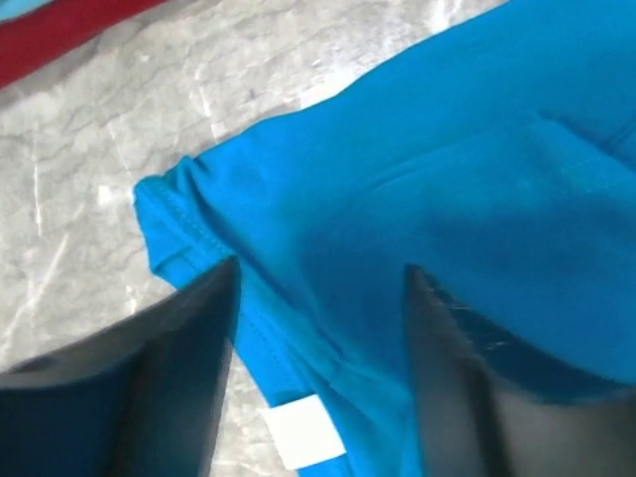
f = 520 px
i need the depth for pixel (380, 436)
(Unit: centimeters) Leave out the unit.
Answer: 19.0
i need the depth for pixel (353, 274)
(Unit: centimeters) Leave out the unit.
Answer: 17.5
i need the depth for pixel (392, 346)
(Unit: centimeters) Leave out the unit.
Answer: 17.7
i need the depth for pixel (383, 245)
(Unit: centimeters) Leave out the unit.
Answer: 16.9
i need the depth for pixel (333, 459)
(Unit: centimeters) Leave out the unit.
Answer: 20.0
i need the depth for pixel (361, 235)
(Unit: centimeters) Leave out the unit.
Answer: 17.1
